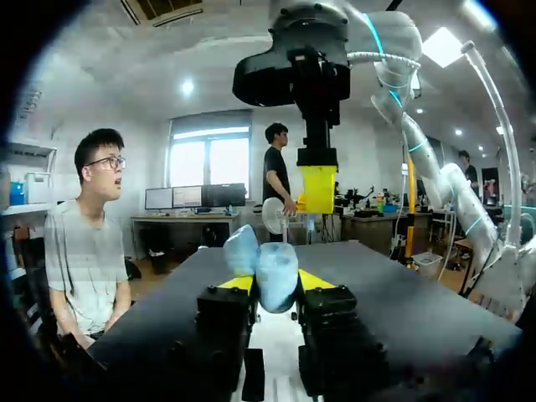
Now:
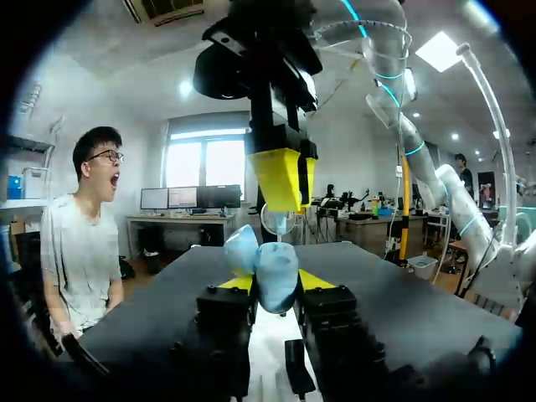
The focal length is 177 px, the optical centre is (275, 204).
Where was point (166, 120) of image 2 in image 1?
[168, 119]
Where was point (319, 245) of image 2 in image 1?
[324, 244]
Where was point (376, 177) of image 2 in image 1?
[380, 173]
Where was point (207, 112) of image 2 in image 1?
[209, 111]
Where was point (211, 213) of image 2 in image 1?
[216, 211]
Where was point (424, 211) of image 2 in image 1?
[429, 208]
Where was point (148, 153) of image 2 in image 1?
[151, 153]
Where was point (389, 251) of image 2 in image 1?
[394, 248]
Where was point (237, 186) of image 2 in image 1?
[241, 184]
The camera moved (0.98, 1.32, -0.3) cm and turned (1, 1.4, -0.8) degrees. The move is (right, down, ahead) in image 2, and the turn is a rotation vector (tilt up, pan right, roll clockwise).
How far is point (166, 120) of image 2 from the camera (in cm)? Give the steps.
Same point in image 1: (168, 119)
Lens distortion: too large to triangulate
Depth: about 254.6 cm
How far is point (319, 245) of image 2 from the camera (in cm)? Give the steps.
Same point in image 1: (324, 244)
Lens distortion: small
Corrected for the turn = (324, 244) rotated by (-1, -1.4, 0.8) degrees = (319, 248)
Shift in y = 248 - 245 = 3 px, too small to triangulate
Depth: about 71.1 cm
